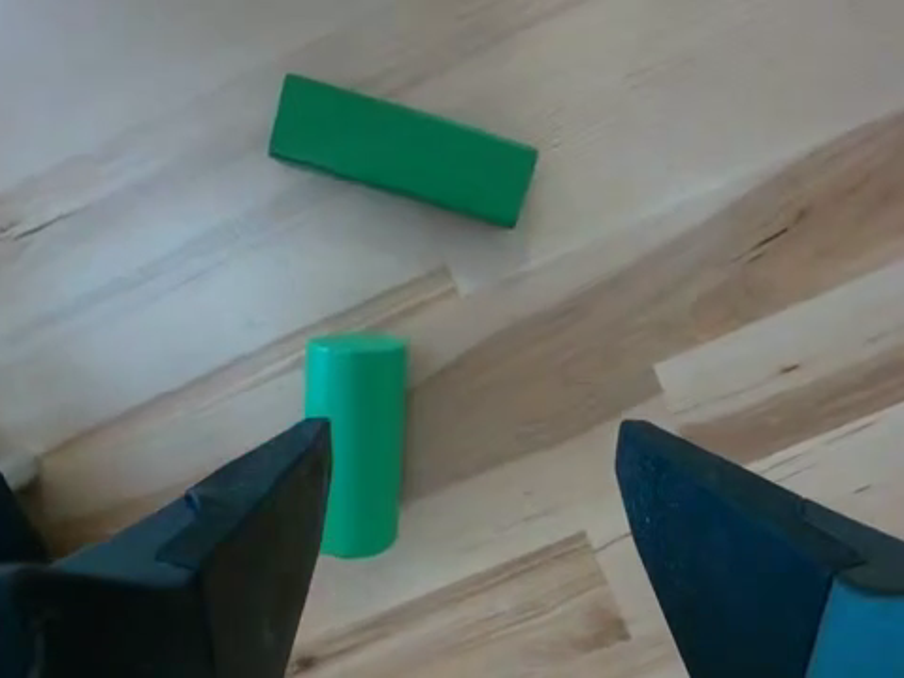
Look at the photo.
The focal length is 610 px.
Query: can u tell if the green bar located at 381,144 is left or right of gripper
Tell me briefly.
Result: For the green bar located at 381,144, it's left.
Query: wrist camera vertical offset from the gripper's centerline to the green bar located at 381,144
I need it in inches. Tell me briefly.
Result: Looks like 2.0 in up.
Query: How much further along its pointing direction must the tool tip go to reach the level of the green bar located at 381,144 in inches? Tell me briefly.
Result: Approx. 3.3 in.
